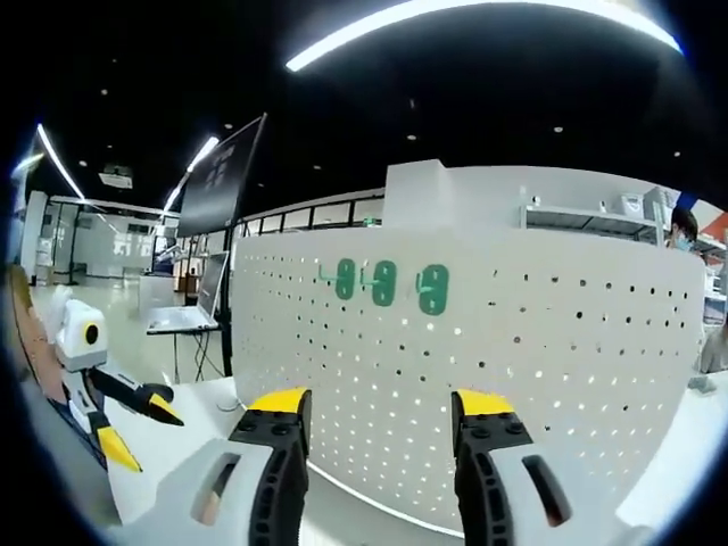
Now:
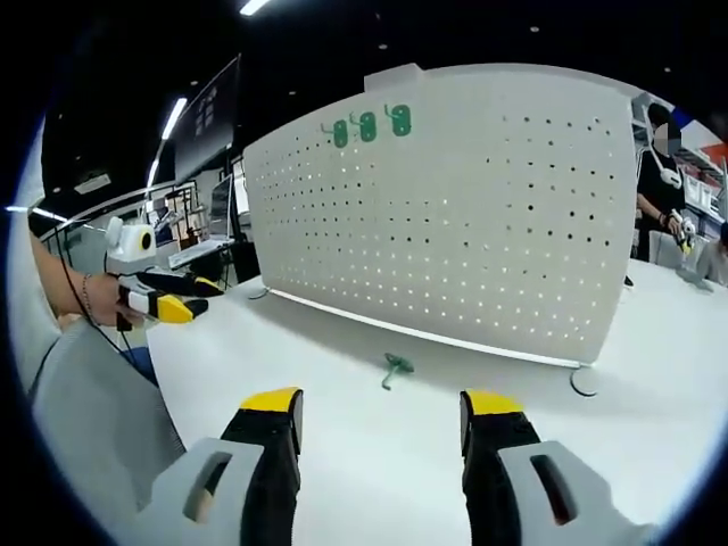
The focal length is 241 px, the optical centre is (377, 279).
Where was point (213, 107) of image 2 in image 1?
[226, 166]
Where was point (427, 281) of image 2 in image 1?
[422, 481]
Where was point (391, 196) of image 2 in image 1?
[399, 389]
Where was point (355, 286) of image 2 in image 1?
[336, 455]
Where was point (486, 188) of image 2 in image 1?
[526, 408]
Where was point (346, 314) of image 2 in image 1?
[321, 472]
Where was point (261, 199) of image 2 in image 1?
[244, 310]
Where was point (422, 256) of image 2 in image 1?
[423, 460]
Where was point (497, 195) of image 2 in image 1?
[537, 417]
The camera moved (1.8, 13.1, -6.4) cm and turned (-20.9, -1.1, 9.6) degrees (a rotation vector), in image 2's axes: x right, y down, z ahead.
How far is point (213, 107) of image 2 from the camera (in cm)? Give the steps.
Match in image 1: (226, 166)
Lens distortion: too large to triangulate
Depth ≈ 51.9 cm
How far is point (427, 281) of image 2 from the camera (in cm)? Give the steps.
Match in image 1: (422, 481)
Lens distortion: too large to triangulate
Depth ≈ 32.9 cm
